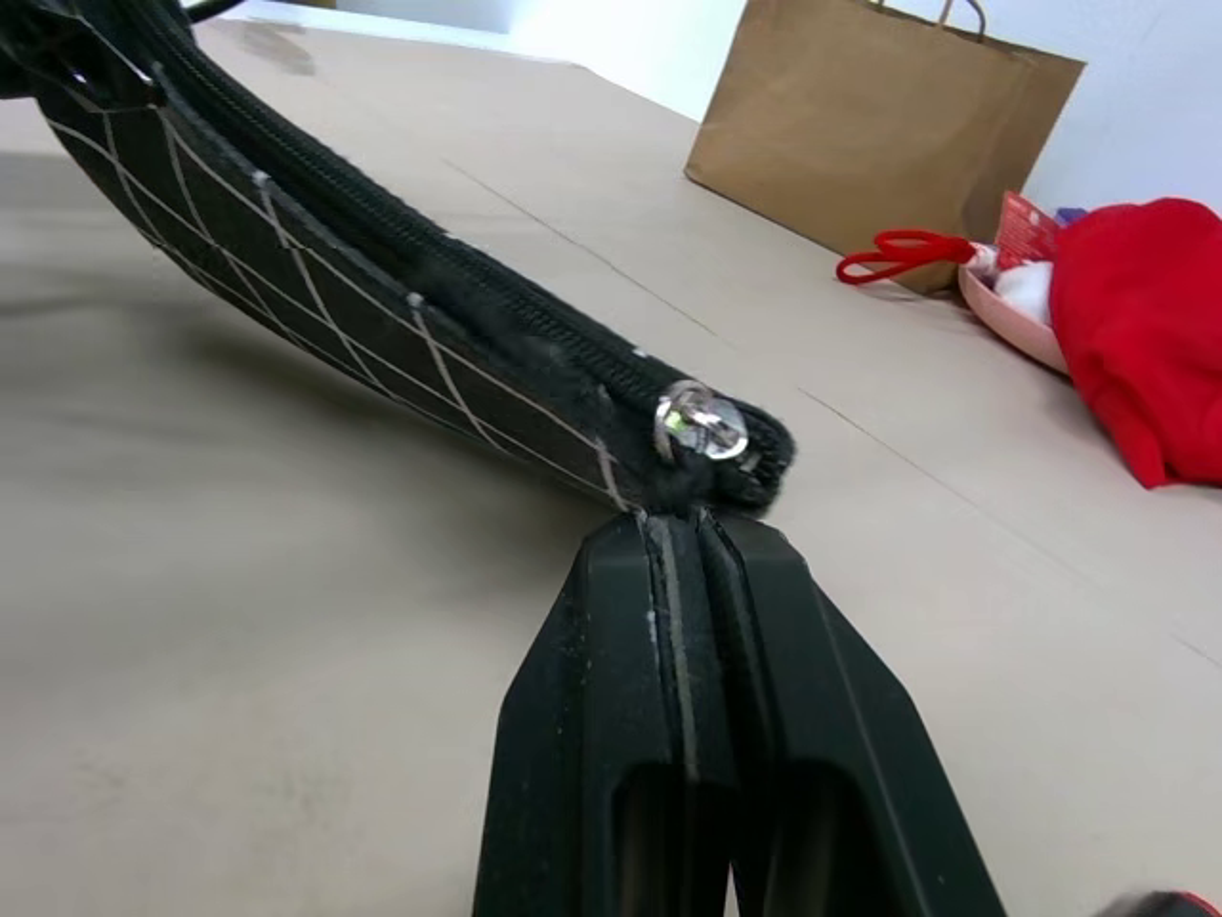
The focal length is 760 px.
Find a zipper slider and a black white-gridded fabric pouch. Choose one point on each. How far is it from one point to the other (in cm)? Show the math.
Zipper slider: at (694, 419), depth ≈ 10.6 cm
Black white-gridded fabric pouch: at (270, 220), depth ≈ 15.6 cm
Offset in the image plane ≈ 9.3 cm
Depth offset = 15.6 - 10.6 = 5.0 cm
Straight-line distance = √(offset in the image plane² + depth offset²) = √(9.3² + 5.0²) = 10.6 cm
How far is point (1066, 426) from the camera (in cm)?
38.6
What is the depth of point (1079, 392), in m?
0.405
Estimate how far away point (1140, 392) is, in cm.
37.3
